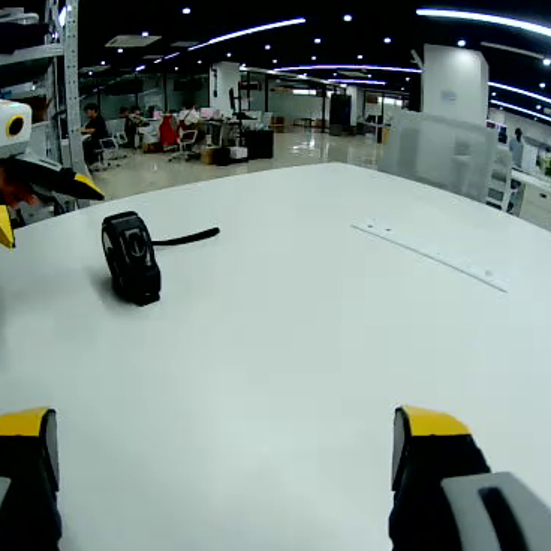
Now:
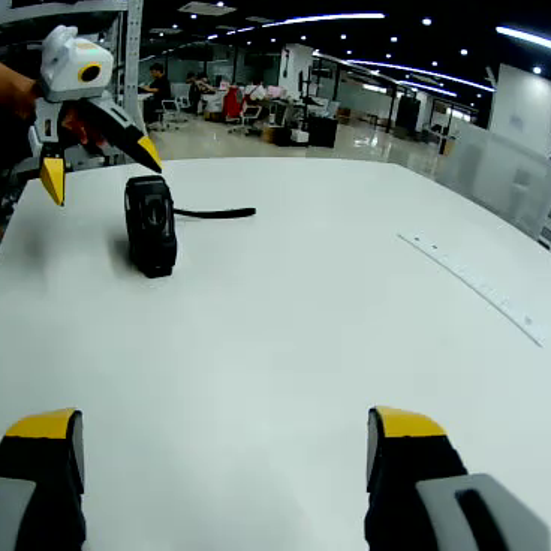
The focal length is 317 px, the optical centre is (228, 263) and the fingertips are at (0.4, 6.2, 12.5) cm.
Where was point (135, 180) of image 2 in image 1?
[111, 218]
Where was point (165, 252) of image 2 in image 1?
[150, 280]
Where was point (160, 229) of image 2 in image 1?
[143, 260]
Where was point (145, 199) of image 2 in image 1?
[126, 234]
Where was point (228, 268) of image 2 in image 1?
[208, 285]
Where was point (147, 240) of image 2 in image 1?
[132, 271]
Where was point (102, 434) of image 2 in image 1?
[116, 461]
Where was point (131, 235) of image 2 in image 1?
[114, 270]
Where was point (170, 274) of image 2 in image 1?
[158, 299]
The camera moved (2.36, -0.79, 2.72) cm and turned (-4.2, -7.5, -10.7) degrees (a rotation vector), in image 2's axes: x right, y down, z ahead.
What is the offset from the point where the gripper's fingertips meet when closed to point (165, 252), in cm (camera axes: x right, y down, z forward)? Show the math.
Same point in image 1: (150, 280)
Lens distortion: small
Without the rotation = (150, 280) rotated by (4.2, 7.5, 10.7) degrees = (193, 246)
Parallax in x = 193 − 165 = 28 px
Pixels from centre = 193 − 228 = -35 px
Depth = (focal length × move right − pixels from centre × move ahead) ÷ parallax = (317 × 2.36 − (-35) × 2.72) ÷ 28 = (748.12 − (-95.2)) ÷ 28 = 843.32 ÷ 28 = 30.1 cm
Right of the camera = (x − centre x) × depth ÷ focal length = (165 − 228) × 30.1 ÷ 317 = -6.0 cm
Down from the camera = (y − centre y) × depth ÷ focal length = (252 − 263) × 30.1 ÷ 317 = -1.0 cm
Offset = (right, down, depth) − fingertips = (-6.0, -1.0, 30.1) − (0.4, 6.2, 12.5) = (-6.4, -7.2, 17.6) cm
Between the fingers? no
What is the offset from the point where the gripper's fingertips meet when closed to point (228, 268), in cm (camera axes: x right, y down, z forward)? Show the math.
Same point in image 1: (208, 285)
Lens distortion: small
Without the rotation = (208, 285) rotated by (4.2, 7.5, 10.7) degrees = (248, 262)
Parallax in x = 248 − 228 = 20 px
Pixels from centre = 248 − 228 = 20 px
Depth = (focal length × move right − pixels from centre × move ahead) ÷ parallax = (317 × 2.36 − 20 × 2.72) ÷ 20 = (748.12 − 54.4) ÷ 20 = 693.72 ÷ 20 = 34.7 cm
Right of the camera = (x − centre x) × depth ÷ focal length = (228 − 228) × 34.7 ÷ 317 = 0.0 cm
Down from the camera = (y − centre y) × depth ÷ focal length = (268 − 263) × 34.7 ÷ 317 = 0.5 cm
Offset = (right, down, depth) − fingertips = (0.0, 0.5, 34.7) − (0.4, 6.2, 12.5) = (-0.4, -5.7, 22.2) cm
Between the fingers? no
